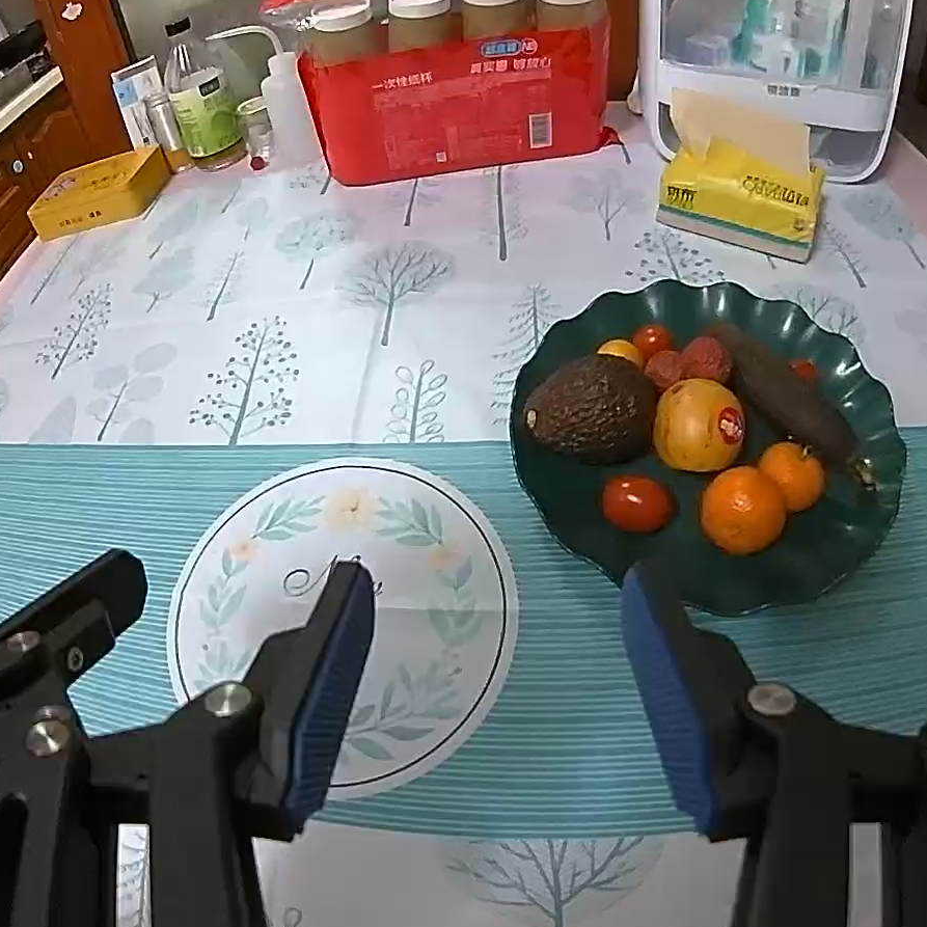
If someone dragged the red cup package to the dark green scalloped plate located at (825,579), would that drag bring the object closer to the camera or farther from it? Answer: closer
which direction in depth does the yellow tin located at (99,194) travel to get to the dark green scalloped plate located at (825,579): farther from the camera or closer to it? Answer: closer
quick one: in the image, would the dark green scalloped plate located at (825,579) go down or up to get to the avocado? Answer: up
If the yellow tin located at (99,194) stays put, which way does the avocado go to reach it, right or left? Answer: left
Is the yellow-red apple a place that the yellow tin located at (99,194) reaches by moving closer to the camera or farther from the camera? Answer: closer
